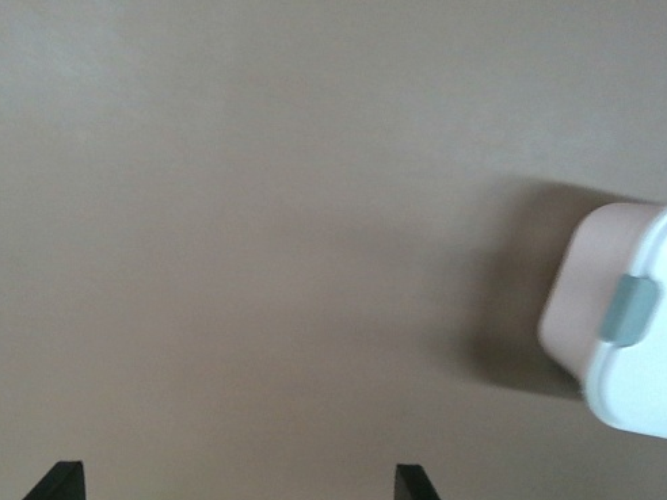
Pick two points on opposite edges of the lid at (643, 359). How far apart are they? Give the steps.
Physical size ≈ 20.1 cm
Edge pixels: (643, 233), (643, 432)
Size in pixels = 432 - 233 = 199 px
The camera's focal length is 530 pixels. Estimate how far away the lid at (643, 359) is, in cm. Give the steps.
Distance from the camera = focal length · physical size / size in pixels = 530 · 20.1 / 199 = 53.5 cm
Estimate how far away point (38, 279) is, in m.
0.57
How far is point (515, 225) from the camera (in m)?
0.59
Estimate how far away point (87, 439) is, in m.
0.63
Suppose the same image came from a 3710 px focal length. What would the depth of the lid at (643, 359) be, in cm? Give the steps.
Distance from the camera = focal length · physical size / size in pixels = 3710 · 20.1 / 199 = 374.7 cm
